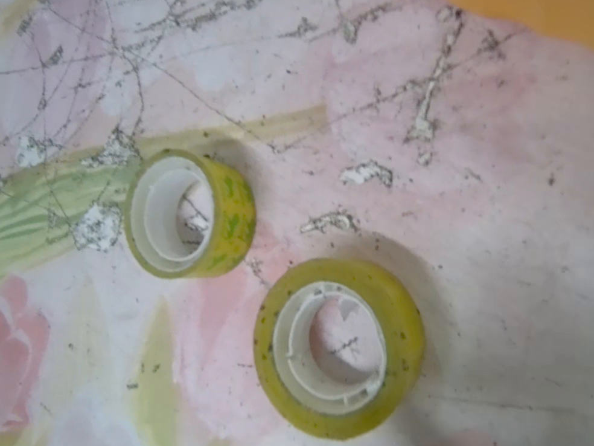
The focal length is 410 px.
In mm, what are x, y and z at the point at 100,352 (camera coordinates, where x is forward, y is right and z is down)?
(186, -77, 50)

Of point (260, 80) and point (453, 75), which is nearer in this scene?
point (453, 75)

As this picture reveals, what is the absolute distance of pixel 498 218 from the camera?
0.108 m

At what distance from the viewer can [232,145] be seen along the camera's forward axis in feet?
0.524

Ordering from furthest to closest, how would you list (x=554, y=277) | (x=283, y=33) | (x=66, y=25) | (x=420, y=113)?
(x=66, y=25) → (x=283, y=33) → (x=420, y=113) → (x=554, y=277)

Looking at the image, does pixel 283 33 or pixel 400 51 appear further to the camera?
pixel 283 33

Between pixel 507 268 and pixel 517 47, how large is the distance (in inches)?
2.35

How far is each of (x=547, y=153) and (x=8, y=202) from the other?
0.228m

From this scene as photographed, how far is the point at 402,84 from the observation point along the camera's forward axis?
0.127m

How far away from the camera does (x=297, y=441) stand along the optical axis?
136 millimetres

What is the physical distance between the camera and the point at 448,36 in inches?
4.75

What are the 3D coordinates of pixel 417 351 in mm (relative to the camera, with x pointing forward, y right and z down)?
(108, 34, 34)

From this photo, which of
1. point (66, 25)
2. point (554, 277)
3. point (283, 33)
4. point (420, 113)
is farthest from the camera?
point (66, 25)

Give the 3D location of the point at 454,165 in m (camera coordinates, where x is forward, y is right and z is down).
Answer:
(0.116, 0.048, -0.016)

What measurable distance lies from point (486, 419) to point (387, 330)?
4.0 centimetres

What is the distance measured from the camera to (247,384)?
149 mm

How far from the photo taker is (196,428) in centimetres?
15.9

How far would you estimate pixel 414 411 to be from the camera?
116 mm

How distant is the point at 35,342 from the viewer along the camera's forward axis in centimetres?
20.6

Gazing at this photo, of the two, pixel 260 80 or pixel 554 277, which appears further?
pixel 260 80

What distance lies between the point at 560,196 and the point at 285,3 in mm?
111

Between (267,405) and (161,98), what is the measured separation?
116 millimetres
